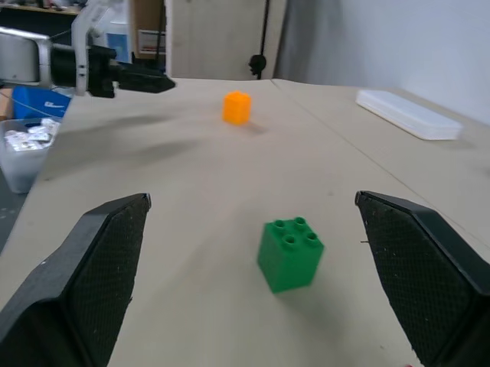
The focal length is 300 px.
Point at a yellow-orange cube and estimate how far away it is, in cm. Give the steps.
Pixel: (237, 107)
Opposite edges: (235, 124), (239, 91)
Apparent size = sqrt((239 - 235)^2 + (124 - 91)^2) = 33 px
Physical size ≈ 4.7 cm
Depth = focal length * physical size / apparent size = 300 * 4.7 / 33 = 42.7 cm
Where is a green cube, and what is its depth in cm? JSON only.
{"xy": [292, 248], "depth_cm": 18.8}
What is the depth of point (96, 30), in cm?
33.4
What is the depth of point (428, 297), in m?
0.067
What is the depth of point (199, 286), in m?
0.201
